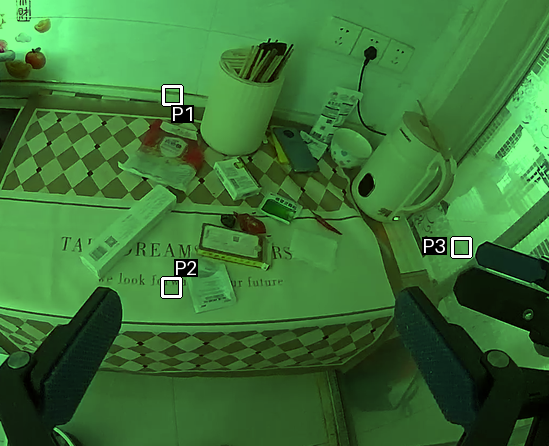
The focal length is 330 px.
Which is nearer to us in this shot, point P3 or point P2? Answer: point P2
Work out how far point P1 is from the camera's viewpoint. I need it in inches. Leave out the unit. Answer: 29.5
